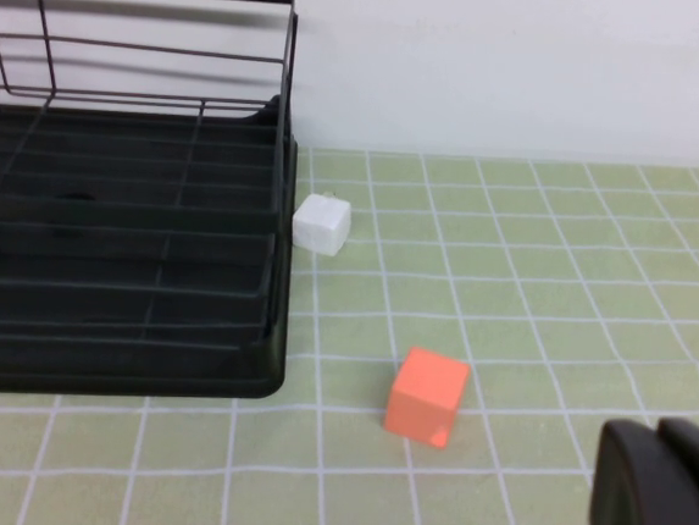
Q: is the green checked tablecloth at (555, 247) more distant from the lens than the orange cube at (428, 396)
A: yes
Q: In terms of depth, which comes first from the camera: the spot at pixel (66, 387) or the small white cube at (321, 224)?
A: the spot at pixel (66, 387)
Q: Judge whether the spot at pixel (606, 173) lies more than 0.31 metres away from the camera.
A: yes
